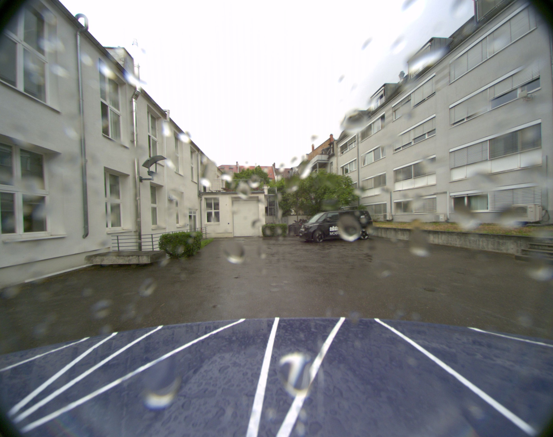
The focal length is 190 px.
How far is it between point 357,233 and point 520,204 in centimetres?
836

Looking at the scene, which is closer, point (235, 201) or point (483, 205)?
point (483, 205)

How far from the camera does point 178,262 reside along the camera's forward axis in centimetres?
800

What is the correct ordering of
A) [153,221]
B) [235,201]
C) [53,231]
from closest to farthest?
[53,231], [153,221], [235,201]

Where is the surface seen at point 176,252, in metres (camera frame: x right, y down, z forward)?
(-3.80, 1.19, 7.29)

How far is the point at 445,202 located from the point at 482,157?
133 inches

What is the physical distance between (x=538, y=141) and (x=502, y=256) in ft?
25.2

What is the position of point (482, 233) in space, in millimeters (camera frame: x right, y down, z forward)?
(8786, 550, 8334)

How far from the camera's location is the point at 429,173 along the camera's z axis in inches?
608

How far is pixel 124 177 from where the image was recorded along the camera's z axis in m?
8.19

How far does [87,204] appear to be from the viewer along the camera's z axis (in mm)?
6448

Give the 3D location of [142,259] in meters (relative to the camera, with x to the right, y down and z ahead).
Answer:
(-4.19, 1.22, 6.03)

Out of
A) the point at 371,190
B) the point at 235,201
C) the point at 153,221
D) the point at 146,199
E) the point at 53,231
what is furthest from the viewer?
the point at 371,190

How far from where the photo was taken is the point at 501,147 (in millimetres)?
11318

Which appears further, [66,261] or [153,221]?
[153,221]

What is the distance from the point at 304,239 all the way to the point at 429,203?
11.1 meters

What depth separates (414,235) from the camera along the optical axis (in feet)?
34.1

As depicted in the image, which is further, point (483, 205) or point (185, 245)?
point (483, 205)

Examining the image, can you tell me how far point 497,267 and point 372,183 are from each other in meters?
17.7

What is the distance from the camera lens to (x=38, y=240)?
534 centimetres

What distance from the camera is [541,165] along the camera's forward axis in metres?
9.60

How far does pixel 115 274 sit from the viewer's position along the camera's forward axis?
232 inches

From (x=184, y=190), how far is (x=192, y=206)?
1.81m
